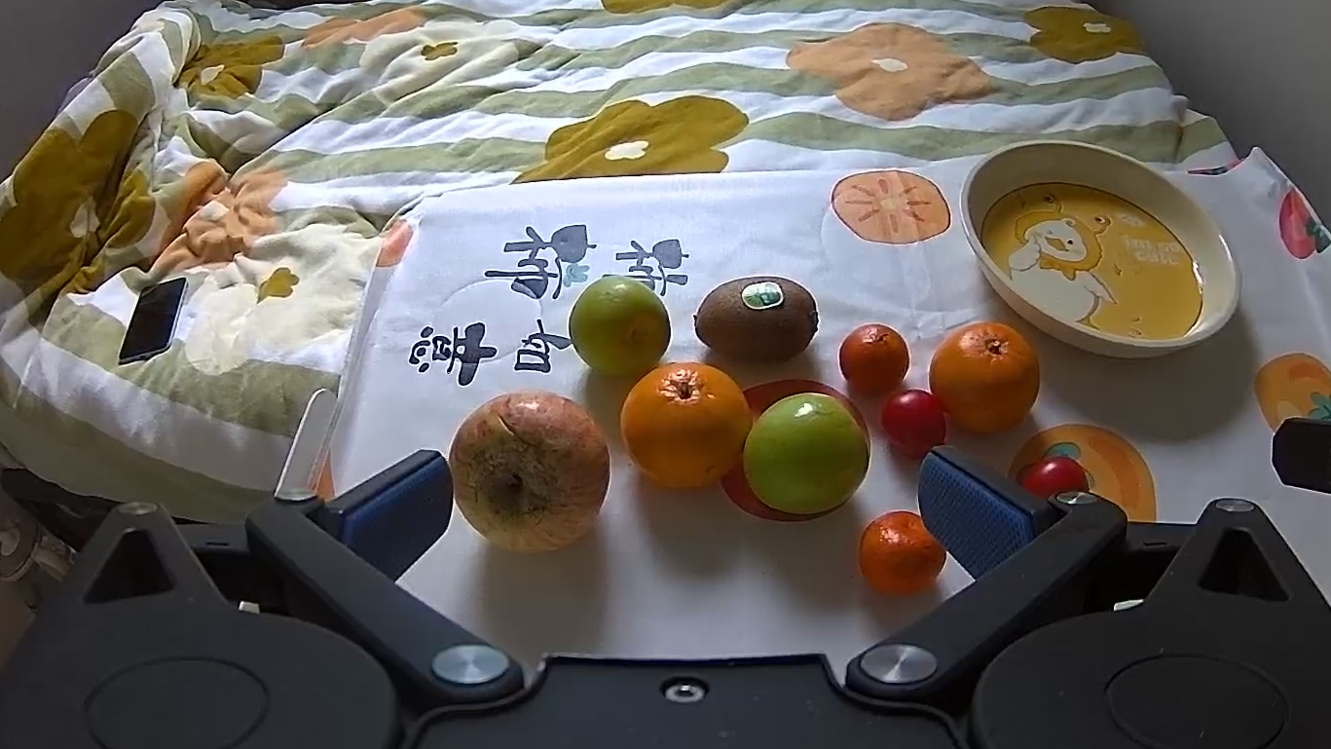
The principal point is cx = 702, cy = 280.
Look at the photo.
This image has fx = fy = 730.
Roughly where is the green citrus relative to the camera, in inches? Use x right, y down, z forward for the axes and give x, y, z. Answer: -1.3, 0.7, 14.6
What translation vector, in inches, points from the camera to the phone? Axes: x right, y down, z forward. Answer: -25.6, 1.4, 28.2
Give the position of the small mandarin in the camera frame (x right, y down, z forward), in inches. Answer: 3.5, 4.3, 11.0
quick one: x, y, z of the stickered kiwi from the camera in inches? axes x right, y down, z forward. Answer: 1.5, 0.6, 14.8
